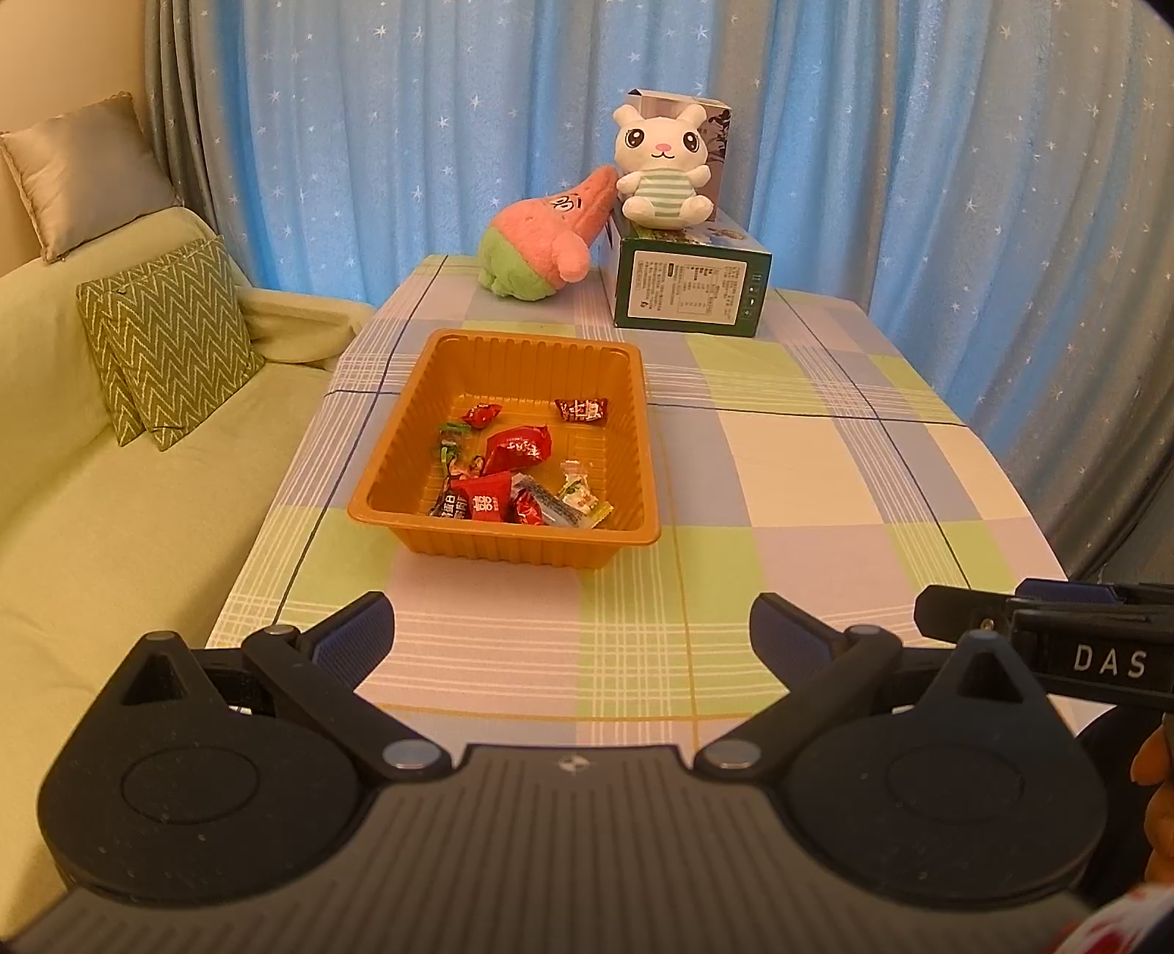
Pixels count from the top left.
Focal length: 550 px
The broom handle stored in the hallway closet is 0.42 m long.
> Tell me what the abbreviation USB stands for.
Universal Serial Bus
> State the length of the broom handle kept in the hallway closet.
The broom handle is 0.42 m long.
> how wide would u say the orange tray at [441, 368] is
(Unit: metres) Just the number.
0.216
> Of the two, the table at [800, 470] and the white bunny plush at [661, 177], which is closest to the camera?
table
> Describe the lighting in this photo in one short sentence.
The scene is lit by warm indoor light, with a bluish glow on the curtains behind.
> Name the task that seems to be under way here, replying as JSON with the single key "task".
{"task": "picking up or sorting wrapped snacks in a plastic container"}
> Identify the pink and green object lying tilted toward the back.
A starfish-shaped plush toy
